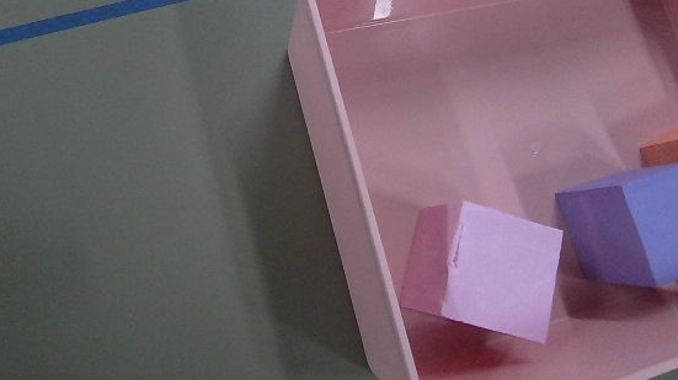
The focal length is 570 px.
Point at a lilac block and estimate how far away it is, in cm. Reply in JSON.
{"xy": [482, 263], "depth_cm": 32.0}
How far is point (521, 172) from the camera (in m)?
0.39
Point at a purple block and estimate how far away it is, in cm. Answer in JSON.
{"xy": [622, 217], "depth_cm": 34.3}
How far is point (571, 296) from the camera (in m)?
0.38
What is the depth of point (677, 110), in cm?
42.2
